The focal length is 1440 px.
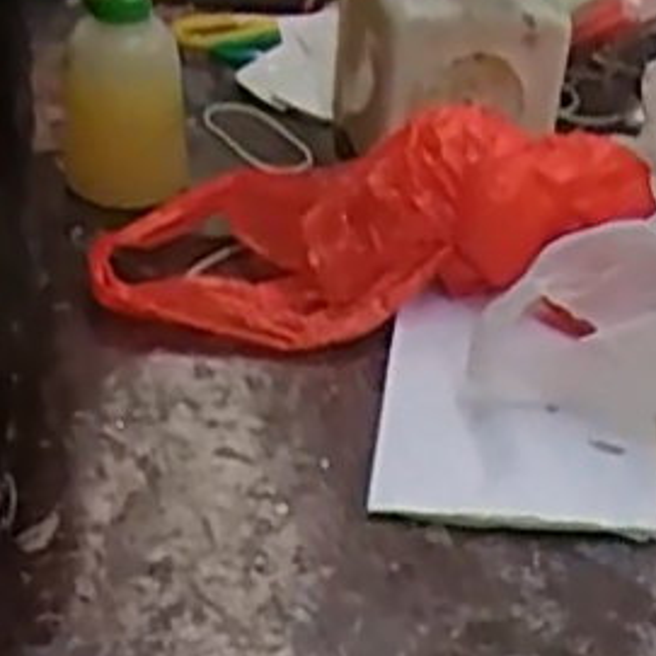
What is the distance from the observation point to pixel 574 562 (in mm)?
585

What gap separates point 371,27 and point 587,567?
15.88 inches

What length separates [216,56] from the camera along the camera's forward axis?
3.237 feet

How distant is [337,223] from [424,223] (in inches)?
2.05

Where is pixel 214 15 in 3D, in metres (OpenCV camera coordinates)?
(-0.083, -0.228, 1.078)

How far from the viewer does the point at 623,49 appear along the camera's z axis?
3.152 feet

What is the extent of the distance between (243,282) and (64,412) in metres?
0.121

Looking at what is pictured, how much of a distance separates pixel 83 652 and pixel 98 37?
1.225 ft

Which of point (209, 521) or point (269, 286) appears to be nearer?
point (209, 521)

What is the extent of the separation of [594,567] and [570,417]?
8.6 centimetres

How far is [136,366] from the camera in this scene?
26.70 inches

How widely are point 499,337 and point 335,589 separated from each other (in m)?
0.156

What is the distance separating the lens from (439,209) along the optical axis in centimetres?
70.6

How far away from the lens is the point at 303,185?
0.744m

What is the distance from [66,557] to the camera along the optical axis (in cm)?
56.9

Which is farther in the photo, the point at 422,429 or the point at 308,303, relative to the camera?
the point at 308,303

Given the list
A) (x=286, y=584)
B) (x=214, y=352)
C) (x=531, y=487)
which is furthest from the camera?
(x=214, y=352)

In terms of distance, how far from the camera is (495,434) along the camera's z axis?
645 millimetres

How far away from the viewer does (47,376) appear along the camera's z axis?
0.678 metres

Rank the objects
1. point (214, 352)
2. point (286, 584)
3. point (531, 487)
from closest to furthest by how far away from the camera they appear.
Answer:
point (286, 584) < point (531, 487) < point (214, 352)

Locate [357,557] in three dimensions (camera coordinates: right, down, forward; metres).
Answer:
(0.012, 0.094, 0.580)

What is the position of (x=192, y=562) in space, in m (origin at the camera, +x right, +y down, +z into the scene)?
(-0.054, 0.093, 0.570)
